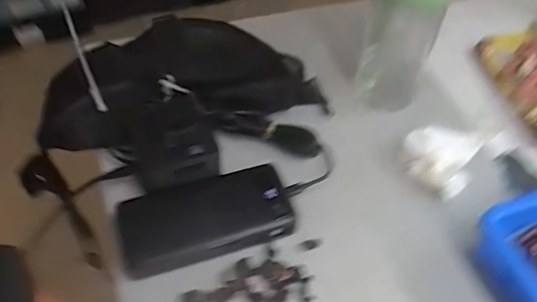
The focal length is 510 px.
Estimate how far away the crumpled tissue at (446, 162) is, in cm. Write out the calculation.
Edges: (399, 150), (469, 177)
Actual size ≈ 7.7 cm
Size in pixels = √((469 - 399)² + (177 - 150)²) = 75 px
Depth = focal length · actual size / size in pixels = 510 · 7.7 / 75 = 52.4 cm
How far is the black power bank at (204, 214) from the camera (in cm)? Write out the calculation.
Edges: (120, 242), (286, 193)
Actual size ≈ 15.9 cm
Size in pixels = √((286 - 120)² + (242 - 193)²) = 173 px
Depth = focal length · actual size / size in pixels = 510 · 15.9 / 173 = 46.9 cm
